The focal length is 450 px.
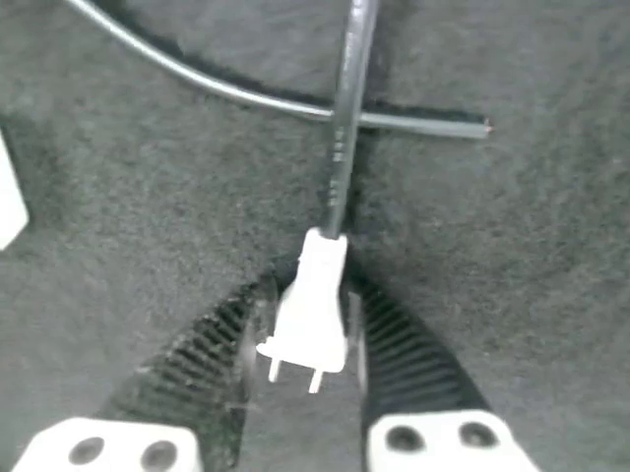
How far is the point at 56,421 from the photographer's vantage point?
0.550ft

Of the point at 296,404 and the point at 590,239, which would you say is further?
the point at 296,404

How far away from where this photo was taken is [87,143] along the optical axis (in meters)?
0.098

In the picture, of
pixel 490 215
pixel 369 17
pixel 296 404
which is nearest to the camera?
pixel 369 17

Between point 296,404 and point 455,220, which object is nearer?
point 455,220

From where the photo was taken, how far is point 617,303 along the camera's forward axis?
0.352ft

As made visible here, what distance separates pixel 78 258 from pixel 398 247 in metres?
0.083

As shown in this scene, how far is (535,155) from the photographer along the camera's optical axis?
0.089m

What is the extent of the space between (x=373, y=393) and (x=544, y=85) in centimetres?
6.5

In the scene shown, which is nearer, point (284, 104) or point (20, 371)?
point (284, 104)

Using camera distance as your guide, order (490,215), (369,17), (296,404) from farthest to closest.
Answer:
1. (296,404)
2. (490,215)
3. (369,17)

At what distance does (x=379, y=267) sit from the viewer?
0.109 metres

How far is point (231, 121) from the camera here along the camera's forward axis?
91mm

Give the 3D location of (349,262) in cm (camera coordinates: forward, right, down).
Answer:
(10.9, 1.0, 0.8)

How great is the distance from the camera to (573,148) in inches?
3.43

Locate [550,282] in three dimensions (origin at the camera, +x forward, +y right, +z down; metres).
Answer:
(0.106, 0.057, 0.013)

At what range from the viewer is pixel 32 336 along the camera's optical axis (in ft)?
0.457

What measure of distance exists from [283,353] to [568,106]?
85 millimetres

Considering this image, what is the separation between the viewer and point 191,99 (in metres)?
0.090

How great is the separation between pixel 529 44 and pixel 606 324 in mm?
75

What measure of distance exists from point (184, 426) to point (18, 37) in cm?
8.0

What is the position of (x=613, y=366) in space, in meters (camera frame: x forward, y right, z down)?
(0.120, 0.082, 0.037)
